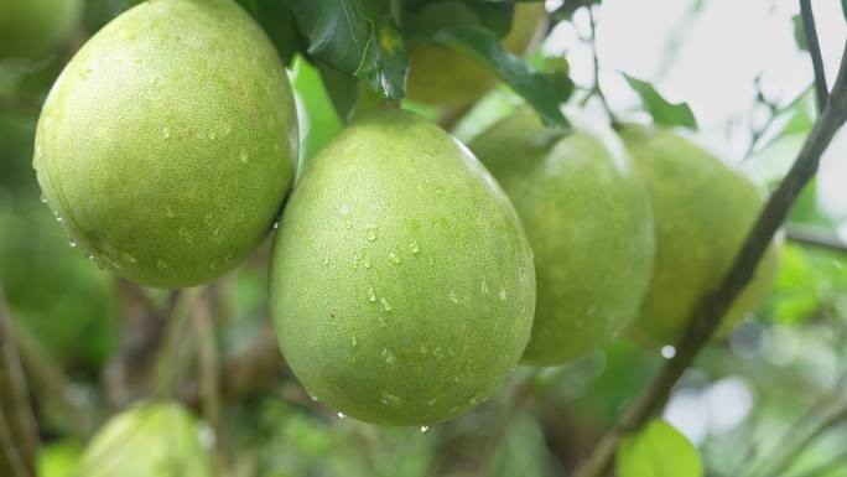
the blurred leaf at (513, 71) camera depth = 0.894 meters
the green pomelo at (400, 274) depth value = 0.758 meters
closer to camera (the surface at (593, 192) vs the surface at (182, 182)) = The surface at (182, 182)
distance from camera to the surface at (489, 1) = 0.955 meters
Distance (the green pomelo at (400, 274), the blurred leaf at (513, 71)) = 0.190 meters
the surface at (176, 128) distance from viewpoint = 0.768 meters
